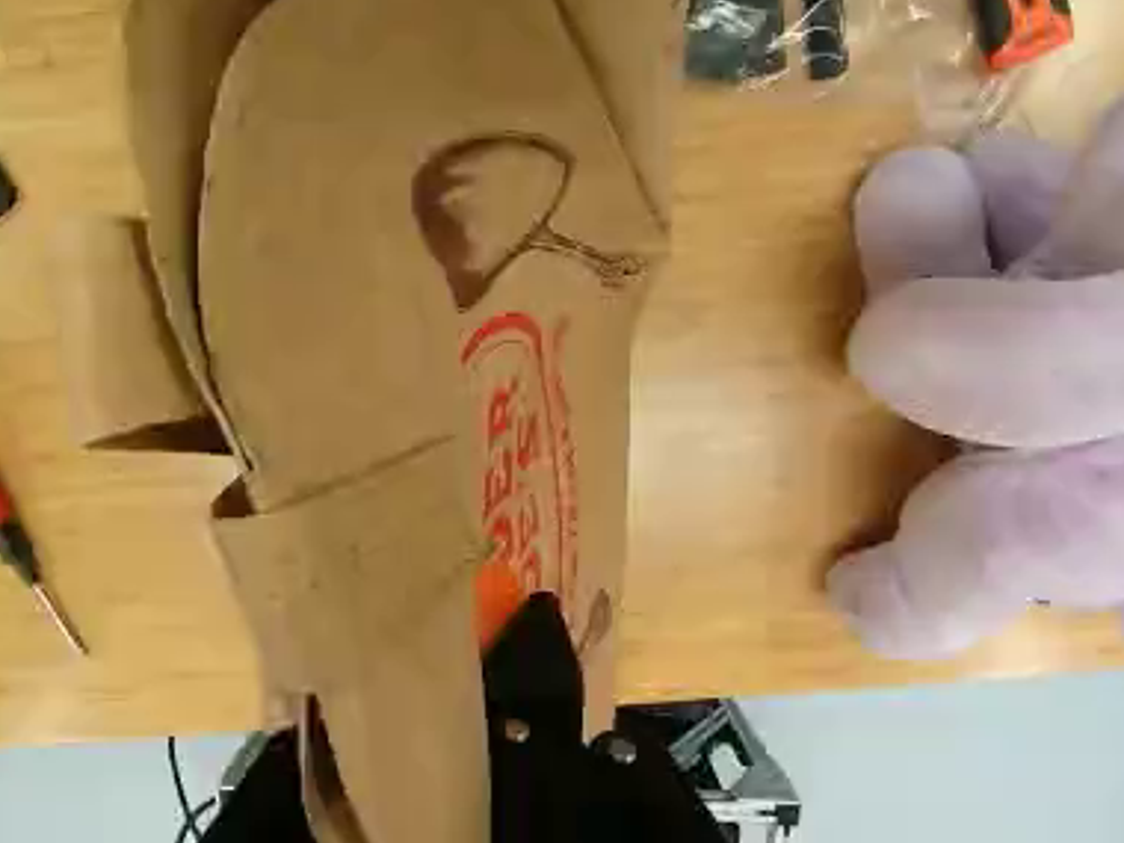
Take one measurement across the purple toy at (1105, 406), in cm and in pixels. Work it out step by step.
True size ≈ 22.7 cm
Edge pixels: (1103, 607), (1108, 113)
Apparent size = √((1108 − 1103)² + (607 − 113)²) = 494 px
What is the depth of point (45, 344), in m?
0.438
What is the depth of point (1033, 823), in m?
1.233
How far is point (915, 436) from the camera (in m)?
0.432
